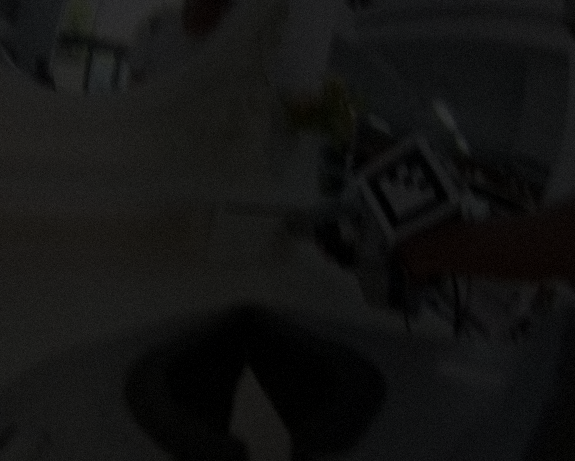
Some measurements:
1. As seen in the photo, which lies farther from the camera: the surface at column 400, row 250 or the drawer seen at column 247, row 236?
drawer seen at column 247, row 236
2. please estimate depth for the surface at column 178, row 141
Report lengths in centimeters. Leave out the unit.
29.3
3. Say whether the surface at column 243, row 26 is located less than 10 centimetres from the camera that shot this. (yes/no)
no
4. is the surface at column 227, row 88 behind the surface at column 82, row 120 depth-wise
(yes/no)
yes
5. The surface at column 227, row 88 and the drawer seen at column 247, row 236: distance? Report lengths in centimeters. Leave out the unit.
25.2
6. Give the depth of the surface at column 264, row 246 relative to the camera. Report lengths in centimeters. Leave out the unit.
32.7
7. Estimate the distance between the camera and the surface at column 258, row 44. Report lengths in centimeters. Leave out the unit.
29.0
